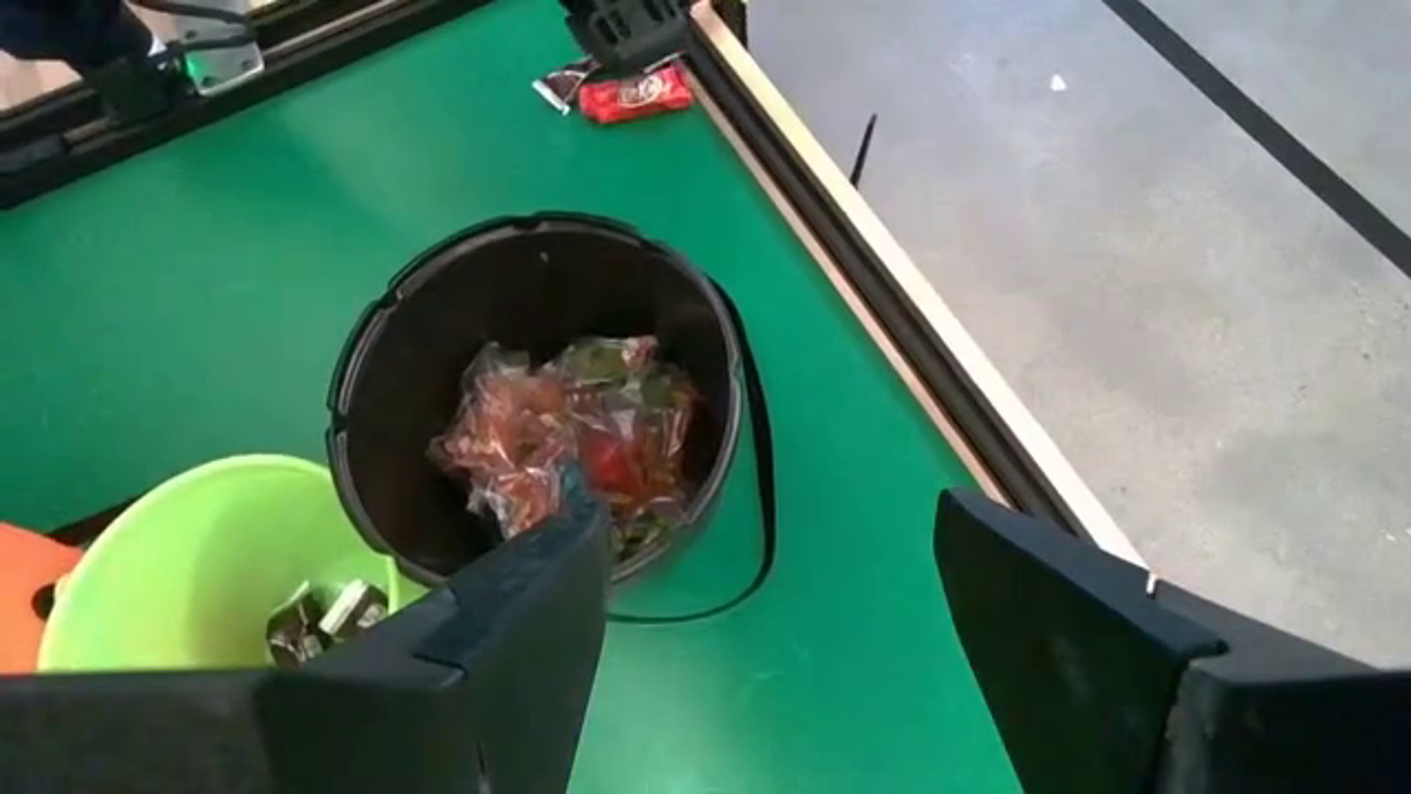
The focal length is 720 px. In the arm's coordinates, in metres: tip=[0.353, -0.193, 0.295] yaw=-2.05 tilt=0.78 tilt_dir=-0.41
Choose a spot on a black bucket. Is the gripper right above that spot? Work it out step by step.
Black bucket: at (572, 431)
Where the gripper would land: (771, 660)
Error right in the picture ≈ -0.101 m
Error up in the picture ≈ 0.108 m
Picture right, in the arm's axes = (cos(yaw), sin(yaw)) = (cos(-2.05), sin(-2.05)) = (-0.461, -0.887)
Picture up, in the arm's axes = (-sin(yaw), cos(yaw)) = (0.887, -0.461)
Move = error right * picture right + error up * picture up = -0.101 * (-0.461, -0.887) + 0.108 * (0.887, -0.461) = (0.142, 0.040) m
New position = tip + move = (0.353, -0.193) + (0.142, 0.040) = (0.495, -0.153) m
Length of the move = sqrt(0.142^2 + 0.040^2) = 0.148 m
Lined up (within 0.02 m)? 0.148 >= 0.02, so no
